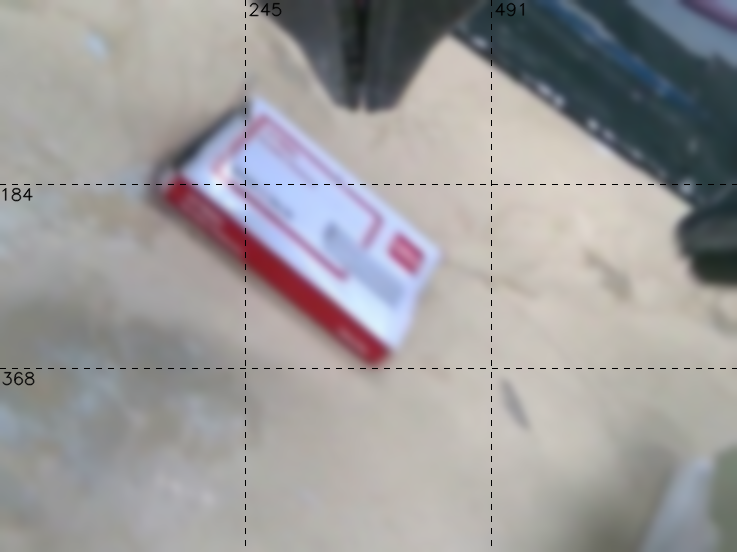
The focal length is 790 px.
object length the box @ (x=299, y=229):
69 mm.
